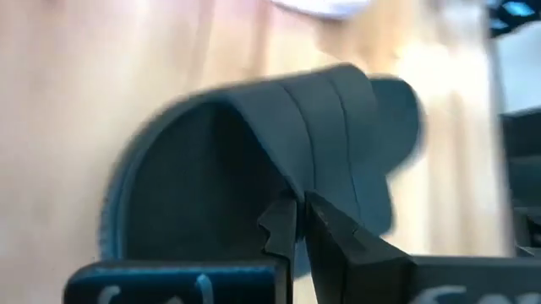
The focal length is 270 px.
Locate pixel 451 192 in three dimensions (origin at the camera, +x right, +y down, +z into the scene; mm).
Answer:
(184, 39, 279)

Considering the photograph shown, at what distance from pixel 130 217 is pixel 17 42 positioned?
105 millimetres

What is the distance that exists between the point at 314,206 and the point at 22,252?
133mm

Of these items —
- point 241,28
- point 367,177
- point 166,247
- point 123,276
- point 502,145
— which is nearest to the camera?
point 123,276

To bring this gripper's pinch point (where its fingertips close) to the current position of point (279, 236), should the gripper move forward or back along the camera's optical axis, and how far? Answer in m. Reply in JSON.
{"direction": "back", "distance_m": 0.042}

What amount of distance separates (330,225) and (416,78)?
0.269 metres

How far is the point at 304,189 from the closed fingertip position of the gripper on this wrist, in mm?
16

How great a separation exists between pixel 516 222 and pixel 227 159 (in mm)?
341

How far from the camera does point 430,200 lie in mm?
260

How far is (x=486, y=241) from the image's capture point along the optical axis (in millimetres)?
293

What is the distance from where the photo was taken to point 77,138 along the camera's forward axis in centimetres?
13.8

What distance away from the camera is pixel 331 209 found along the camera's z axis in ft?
0.281

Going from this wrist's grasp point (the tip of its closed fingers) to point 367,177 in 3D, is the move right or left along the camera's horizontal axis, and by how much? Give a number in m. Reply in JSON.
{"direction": "right", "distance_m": 0.043}

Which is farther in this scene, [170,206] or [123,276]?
[170,206]

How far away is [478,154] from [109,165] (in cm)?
37.1

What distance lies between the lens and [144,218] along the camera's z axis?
122mm

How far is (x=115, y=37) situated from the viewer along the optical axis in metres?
0.155

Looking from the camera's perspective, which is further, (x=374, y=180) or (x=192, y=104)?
(x=374, y=180)

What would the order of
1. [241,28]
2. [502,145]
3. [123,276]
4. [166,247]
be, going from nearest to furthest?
[123,276]
[166,247]
[241,28]
[502,145]

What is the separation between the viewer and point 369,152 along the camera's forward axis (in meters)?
0.159

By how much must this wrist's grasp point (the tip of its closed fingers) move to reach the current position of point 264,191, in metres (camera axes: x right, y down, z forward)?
(-0.015, 0.000, 0.034)

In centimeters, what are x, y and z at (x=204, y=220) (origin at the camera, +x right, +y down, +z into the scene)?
(-3.4, 3.3, 13.6)

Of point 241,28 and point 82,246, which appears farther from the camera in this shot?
point 241,28

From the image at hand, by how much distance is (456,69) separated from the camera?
327mm

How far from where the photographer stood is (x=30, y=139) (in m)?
0.129

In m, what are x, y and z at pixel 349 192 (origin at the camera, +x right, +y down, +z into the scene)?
(0.041, 0.020, 0.145)

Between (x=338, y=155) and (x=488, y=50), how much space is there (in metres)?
0.382
